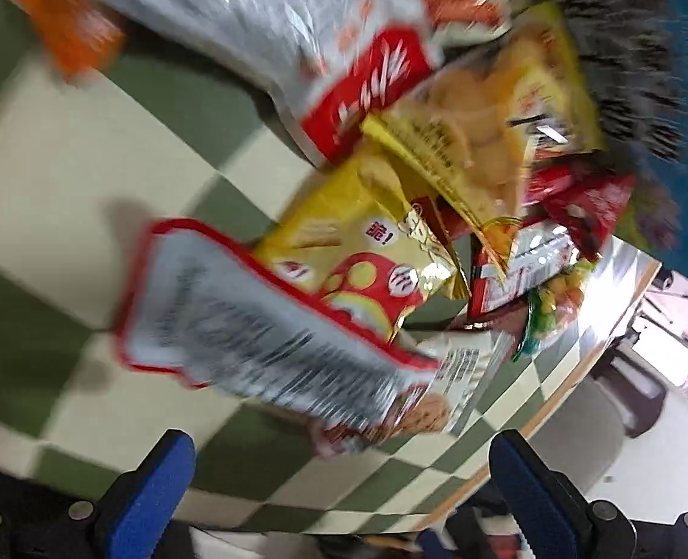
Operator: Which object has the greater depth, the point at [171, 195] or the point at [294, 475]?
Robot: The point at [294, 475].
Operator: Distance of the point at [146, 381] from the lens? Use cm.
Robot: 15.4 cm.
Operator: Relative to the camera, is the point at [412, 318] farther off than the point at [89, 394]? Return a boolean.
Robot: True
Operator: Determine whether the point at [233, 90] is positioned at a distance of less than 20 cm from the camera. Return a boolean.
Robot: True
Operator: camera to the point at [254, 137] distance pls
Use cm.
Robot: 12.9 cm.
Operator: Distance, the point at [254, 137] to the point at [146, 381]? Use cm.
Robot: 12.1 cm.
